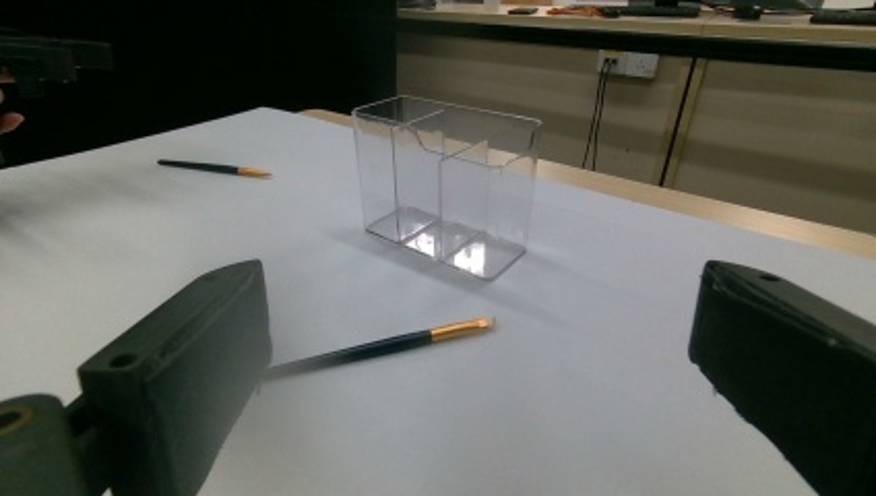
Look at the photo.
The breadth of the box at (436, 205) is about 13.3 centimetres.
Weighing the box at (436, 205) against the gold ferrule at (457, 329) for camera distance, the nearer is the gold ferrule.
